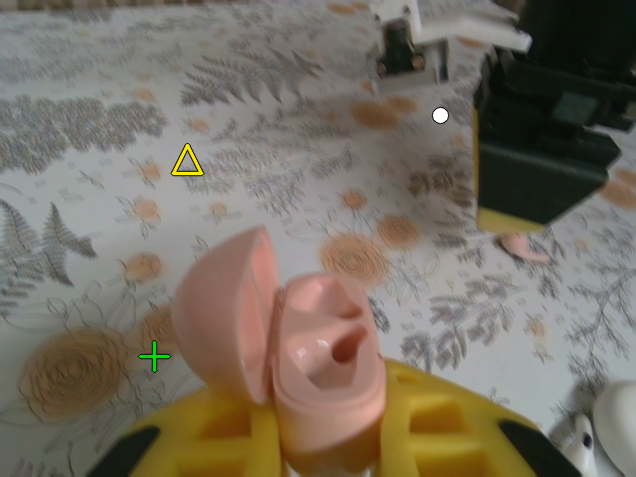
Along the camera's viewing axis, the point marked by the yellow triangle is twenty-seven centimetres out.
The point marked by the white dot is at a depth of thirty-seven centimetres.
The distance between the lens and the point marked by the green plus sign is seventeen centimetres.
